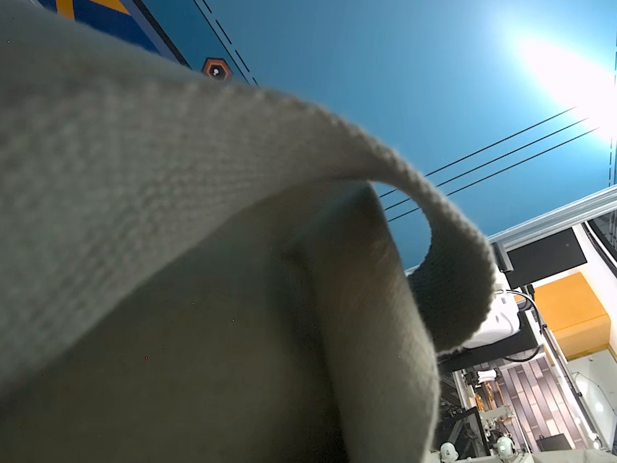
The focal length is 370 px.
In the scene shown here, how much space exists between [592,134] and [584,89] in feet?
0.349

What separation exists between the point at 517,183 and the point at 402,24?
417mm

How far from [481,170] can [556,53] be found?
0.787ft

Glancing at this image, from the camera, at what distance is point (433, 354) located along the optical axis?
0.231 feet

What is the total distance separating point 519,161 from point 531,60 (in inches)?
7.98

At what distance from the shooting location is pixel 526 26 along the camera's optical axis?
539 millimetres

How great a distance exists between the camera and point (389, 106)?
64.8 cm

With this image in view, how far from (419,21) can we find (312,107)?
0.599m

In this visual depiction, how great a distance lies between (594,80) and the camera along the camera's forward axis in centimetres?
58.2

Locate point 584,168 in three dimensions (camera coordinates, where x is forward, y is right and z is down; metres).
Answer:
(0.705, 0.604, -0.130)

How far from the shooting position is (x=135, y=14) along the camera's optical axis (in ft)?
1.930

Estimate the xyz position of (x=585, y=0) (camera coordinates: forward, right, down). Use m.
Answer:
(0.505, 0.436, -0.342)

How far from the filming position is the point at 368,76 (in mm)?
616

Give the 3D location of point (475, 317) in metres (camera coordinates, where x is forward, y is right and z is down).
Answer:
(0.083, 0.041, 0.019)

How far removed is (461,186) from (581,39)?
12.76 inches

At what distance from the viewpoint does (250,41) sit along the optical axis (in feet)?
1.957

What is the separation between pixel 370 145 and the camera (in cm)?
6.4

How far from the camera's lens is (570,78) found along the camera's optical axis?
584 millimetres
